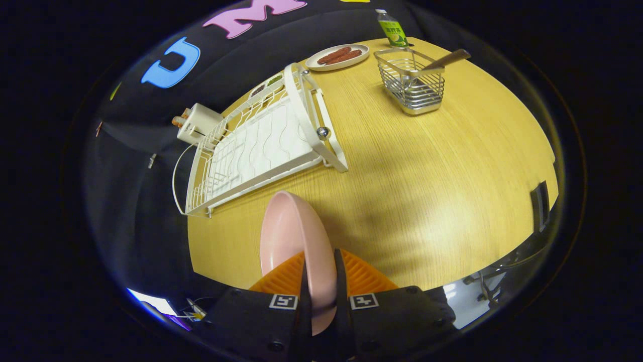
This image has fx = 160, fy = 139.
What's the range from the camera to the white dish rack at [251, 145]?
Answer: 35.1 centimetres
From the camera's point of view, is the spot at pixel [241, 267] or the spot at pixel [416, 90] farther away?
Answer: the spot at pixel [241, 267]
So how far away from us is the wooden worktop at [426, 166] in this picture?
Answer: 17.7 centimetres
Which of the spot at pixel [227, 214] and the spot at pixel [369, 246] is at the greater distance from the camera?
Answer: the spot at pixel [227, 214]
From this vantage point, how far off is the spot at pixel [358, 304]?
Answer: 5.8 centimetres
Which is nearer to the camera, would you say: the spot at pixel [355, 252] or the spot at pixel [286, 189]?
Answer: the spot at pixel [355, 252]
